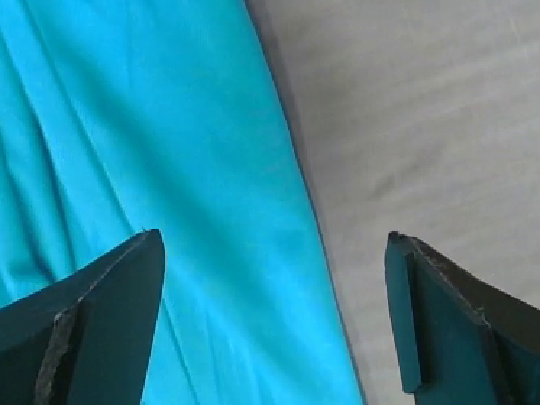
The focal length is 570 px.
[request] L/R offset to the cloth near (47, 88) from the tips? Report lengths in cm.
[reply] 9.0 cm to the left
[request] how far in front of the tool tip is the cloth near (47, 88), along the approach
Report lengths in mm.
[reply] 86 mm
